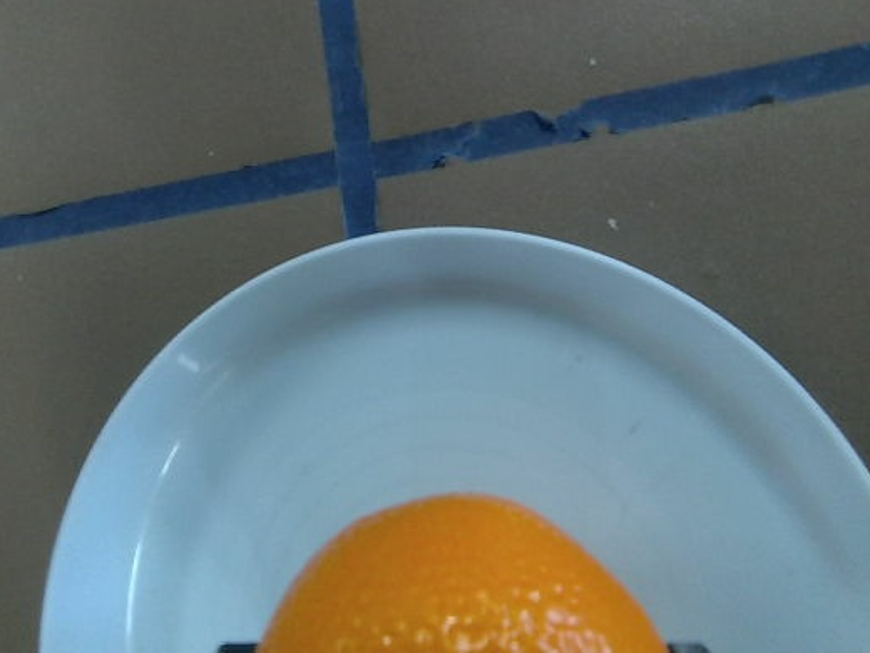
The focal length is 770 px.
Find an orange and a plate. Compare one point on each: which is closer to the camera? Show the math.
Orange: pixel (459, 578), depth ≈ 12.8 cm
Plate: pixel (360, 404), depth ≈ 18.6 cm
Compare the depths: 12.8 < 18.6
Answer: orange
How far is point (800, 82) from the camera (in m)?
0.176
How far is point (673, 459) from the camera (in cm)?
16.6
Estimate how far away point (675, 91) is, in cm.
18.2
